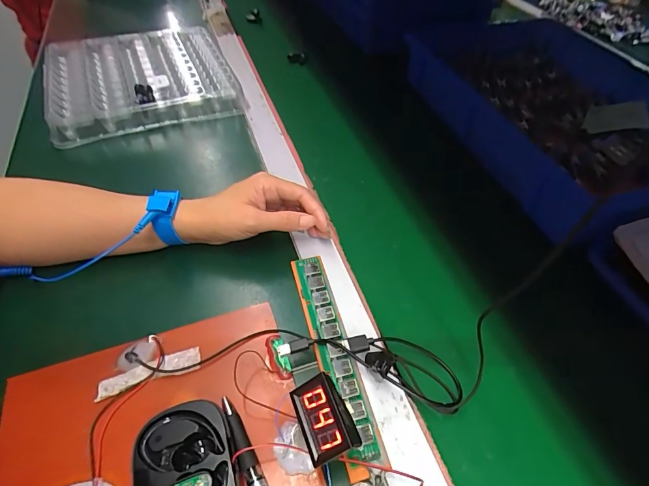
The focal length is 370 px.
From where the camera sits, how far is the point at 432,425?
0.276 meters

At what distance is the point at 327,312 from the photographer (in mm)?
321

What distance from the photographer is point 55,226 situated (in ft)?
1.212

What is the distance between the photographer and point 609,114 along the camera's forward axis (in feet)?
1.577

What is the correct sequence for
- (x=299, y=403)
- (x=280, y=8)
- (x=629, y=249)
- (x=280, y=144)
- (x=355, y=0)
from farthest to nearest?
(x=280, y=8), (x=355, y=0), (x=280, y=144), (x=629, y=249), (x=299, y=403)

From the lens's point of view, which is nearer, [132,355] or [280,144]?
[132,355]

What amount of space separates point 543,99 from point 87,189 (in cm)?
60.2

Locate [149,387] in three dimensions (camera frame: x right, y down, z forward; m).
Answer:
(-0.133, 0.111, 0.288)

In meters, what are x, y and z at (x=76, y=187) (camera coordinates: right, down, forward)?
(-0.237, -0.052, 0.379)

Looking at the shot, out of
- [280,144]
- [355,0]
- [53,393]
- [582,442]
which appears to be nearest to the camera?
[582,442]

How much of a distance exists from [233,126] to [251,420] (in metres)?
0.425

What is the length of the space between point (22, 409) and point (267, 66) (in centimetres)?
68.6

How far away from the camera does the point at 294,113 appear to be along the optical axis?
76.0 centimetres

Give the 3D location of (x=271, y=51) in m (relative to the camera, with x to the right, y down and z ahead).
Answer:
(-0.099, -0.367, 0.749)

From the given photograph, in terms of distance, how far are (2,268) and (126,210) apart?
117 mm

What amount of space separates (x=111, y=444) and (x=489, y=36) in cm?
73.4

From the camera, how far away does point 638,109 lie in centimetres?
46.8

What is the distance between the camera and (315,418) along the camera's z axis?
0.228 m

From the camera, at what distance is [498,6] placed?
26.80 inches

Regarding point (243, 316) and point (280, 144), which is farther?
point (280, 144)

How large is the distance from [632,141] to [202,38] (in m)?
0.651

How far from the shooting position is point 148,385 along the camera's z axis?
28.9 cm
